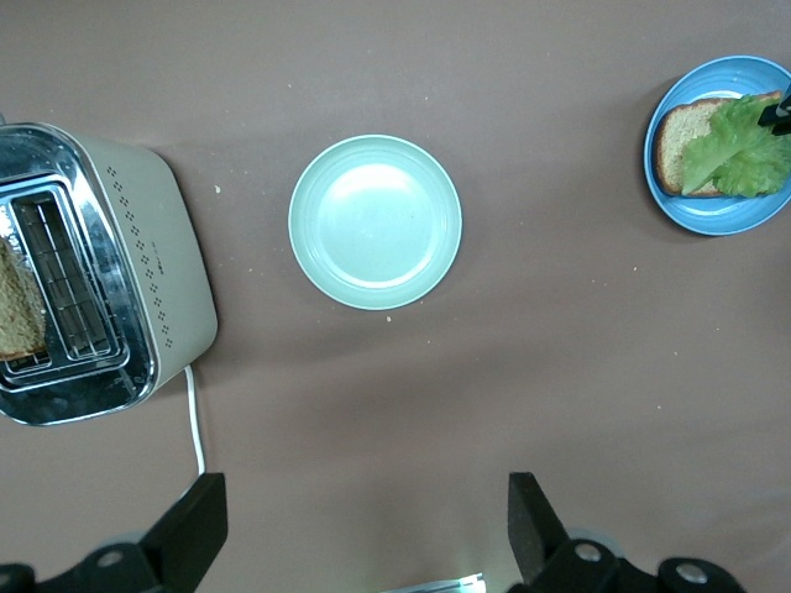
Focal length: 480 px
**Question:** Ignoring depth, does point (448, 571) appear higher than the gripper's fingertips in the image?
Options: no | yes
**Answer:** no

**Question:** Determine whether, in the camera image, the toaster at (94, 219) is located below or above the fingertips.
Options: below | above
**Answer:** above

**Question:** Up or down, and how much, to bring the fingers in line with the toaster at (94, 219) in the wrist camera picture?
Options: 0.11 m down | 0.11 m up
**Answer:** 0.11 m up

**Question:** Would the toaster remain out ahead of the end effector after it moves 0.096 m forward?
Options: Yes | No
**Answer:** Yes

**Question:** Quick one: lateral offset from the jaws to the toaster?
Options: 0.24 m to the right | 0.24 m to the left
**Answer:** 0.24 m to the left

